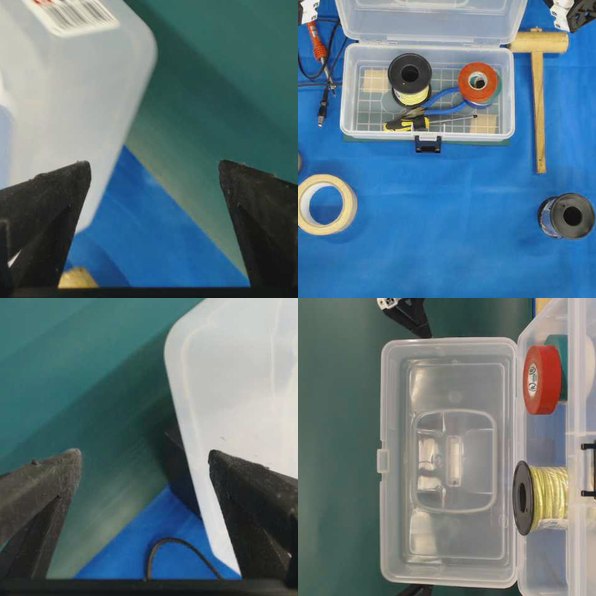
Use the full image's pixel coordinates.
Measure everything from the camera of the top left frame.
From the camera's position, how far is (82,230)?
1.178 feet

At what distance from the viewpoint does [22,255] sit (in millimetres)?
121

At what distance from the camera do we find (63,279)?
29.7 cm

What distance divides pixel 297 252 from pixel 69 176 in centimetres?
7.4

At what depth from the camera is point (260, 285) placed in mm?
113

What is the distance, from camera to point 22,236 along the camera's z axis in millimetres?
97

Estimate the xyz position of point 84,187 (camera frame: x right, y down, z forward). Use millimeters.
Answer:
(-24, 14, 148)

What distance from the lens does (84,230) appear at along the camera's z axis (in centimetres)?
36.1

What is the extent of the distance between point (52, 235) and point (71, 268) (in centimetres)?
23.0

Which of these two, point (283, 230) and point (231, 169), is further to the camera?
point (231, 169)

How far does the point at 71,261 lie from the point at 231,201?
0.24 meters

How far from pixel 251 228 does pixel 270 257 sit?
0.01 meters

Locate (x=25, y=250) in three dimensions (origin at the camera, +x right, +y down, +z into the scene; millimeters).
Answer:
(-37, 30, 122)

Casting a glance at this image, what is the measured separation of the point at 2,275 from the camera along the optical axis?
0.09m

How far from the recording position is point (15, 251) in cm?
9.4
